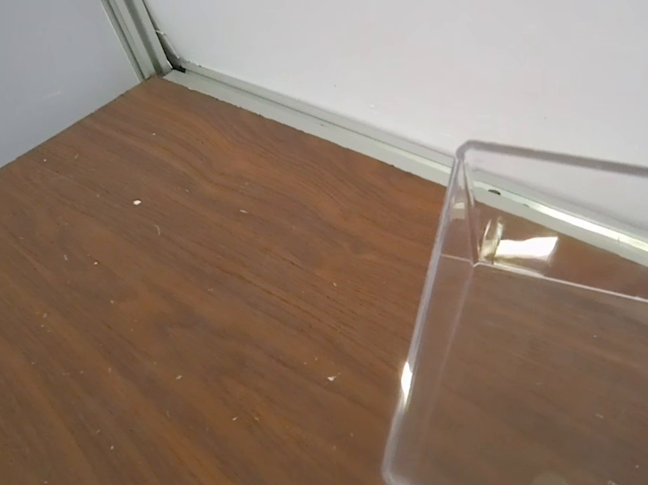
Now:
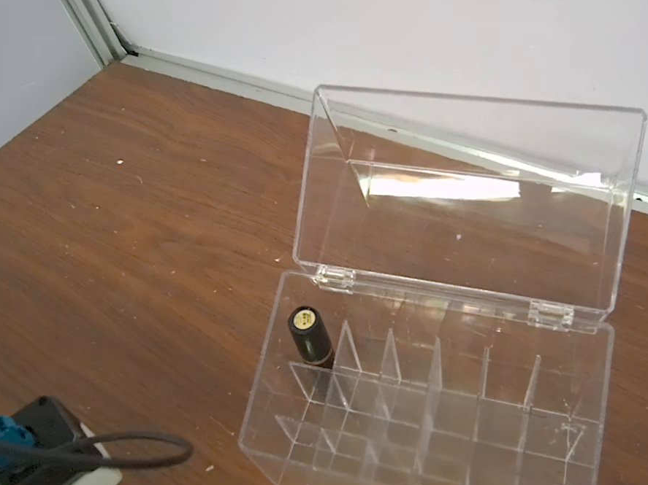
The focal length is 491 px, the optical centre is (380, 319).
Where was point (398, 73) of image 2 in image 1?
[527, 121]
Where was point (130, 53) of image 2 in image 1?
[176, 68]
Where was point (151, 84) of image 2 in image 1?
[194, 107]
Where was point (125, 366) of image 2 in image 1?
out of view
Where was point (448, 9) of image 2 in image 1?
[634, 34]
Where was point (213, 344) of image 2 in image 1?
out of view
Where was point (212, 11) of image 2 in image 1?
[276, 22]
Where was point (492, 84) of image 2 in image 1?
out of view
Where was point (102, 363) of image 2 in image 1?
out of view
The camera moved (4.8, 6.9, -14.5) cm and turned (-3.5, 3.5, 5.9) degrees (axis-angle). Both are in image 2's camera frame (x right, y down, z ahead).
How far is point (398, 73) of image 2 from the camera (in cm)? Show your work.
Same point in image 1: (527, 121)
Lens distortion: small, but non-square pixels can throw off triangulation
Estimated depth ~ 47.4 cm
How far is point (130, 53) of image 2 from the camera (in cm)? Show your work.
Same point in image 1: (176, 68)
Lens distortion: small, but non-square pixels can throw off triangulation
Estimated depth ~ 67.3 cm
